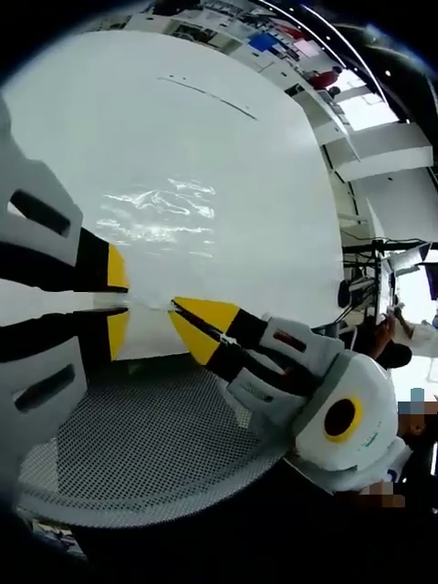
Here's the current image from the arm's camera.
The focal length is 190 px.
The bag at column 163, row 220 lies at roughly 243 millimeters from the camera.
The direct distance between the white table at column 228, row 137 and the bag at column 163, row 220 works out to 267 millimeters.
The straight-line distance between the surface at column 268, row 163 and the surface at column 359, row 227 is 2245 millimeters.
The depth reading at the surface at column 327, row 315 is 521 millimeters.
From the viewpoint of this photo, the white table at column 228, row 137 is 312 millimeters away.
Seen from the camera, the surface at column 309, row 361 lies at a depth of 124 millimeters.
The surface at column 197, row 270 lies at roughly 274 millimeters from the camera.
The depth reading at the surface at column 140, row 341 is 224 millimeters.
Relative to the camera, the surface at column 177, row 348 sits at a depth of 253 millimeters.
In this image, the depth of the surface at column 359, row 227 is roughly 1821 millimeters.
